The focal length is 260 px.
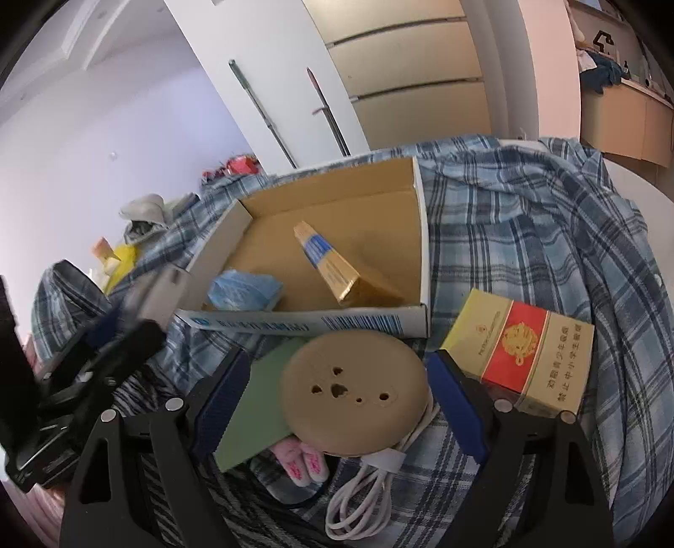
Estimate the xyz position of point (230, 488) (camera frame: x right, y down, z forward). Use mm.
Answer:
(-67, 132, 115)

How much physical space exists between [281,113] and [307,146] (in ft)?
0.95

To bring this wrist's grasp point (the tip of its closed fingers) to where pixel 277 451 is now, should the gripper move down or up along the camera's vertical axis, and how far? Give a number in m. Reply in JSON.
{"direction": "down", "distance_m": 0.059}

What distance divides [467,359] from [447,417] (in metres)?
0.04

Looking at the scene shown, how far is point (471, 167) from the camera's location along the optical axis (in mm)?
253

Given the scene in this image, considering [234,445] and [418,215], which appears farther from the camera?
[418,215]

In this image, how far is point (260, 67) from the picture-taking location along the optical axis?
3.641 feet

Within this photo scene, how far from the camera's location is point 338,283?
0.490 ft

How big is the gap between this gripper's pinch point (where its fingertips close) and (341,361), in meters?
0.01

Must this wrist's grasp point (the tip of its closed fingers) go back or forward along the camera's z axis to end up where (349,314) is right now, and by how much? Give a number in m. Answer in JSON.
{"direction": "forward", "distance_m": 0.023}

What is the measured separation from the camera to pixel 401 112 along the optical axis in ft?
2.64

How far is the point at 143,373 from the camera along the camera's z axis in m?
0.20

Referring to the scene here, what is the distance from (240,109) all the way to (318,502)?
6.282 feet

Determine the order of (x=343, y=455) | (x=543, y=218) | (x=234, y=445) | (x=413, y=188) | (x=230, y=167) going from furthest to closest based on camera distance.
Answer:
(x=230, y=167), (x=413, y=188), (x=543, y=218), (x=234, y=445), (x=343, y=455)

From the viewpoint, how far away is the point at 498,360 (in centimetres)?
11.0

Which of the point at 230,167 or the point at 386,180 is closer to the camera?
the point at 386,180

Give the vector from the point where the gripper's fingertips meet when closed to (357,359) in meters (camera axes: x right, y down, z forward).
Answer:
(0.011, 0.006, 0.009)

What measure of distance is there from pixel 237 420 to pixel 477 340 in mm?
148

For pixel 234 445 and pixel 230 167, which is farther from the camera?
pixel 230 167

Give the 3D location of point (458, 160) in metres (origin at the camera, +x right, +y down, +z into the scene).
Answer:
(0.153, -0.151, 0.272)

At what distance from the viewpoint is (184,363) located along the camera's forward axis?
0.725 feet

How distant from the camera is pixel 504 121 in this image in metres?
1.04

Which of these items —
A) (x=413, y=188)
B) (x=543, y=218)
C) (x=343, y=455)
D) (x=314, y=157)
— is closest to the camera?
(x=343, y=455)

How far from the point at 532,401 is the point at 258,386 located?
0.16m

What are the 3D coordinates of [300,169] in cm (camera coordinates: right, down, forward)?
(-6.2, -19.7, 42.4)

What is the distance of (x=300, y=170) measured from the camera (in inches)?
16.40

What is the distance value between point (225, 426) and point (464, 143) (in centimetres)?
40.7
